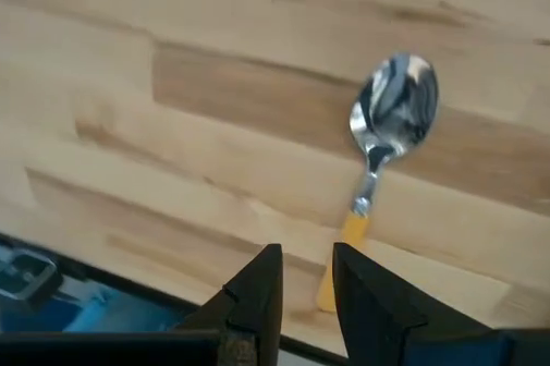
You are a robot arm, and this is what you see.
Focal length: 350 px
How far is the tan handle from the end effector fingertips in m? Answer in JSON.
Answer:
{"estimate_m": 0.125}
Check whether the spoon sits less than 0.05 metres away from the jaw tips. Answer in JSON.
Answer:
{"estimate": false}
